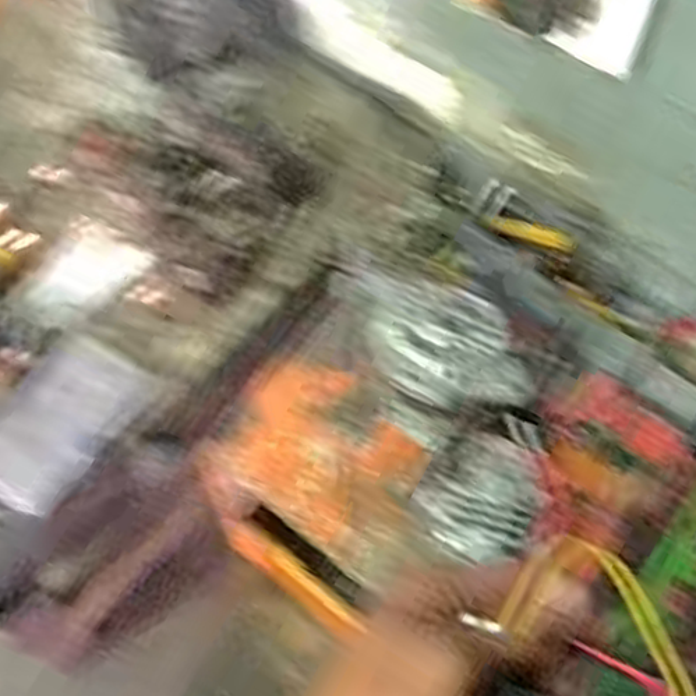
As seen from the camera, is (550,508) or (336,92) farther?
(336,92)

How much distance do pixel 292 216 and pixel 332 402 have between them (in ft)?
0.710

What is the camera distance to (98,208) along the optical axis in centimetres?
108.5

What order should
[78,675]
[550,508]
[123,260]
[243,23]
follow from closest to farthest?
[550,508] < [123,260] < [243,23] < [78,675]

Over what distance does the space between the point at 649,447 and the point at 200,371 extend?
0.503 m

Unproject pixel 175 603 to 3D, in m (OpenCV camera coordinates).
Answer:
(-0.249, 0.367, 1.439)

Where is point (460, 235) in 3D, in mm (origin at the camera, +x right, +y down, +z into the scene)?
(136, -137, 1142)

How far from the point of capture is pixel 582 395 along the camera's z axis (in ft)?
3.649

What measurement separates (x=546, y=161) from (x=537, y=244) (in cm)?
10.2

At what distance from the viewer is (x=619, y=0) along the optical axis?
80.1 centimetres

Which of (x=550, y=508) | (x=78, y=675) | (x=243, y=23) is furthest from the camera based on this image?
(x=78, y=675)

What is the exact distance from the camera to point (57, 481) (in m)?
1.000

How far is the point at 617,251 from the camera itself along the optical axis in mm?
1110

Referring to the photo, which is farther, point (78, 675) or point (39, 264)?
point (78, 675)

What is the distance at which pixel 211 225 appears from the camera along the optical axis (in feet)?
3.489

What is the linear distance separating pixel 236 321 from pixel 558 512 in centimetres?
39.6

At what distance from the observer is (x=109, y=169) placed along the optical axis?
1096mm

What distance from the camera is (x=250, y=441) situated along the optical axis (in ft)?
3.733

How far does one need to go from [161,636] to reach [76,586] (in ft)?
0.469

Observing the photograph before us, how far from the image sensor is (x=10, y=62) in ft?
4.045

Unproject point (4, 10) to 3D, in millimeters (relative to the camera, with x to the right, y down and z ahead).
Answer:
(-452, -447, 1267)

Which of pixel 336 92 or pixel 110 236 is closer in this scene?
pixel 110 236

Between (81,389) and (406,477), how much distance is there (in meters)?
0.349
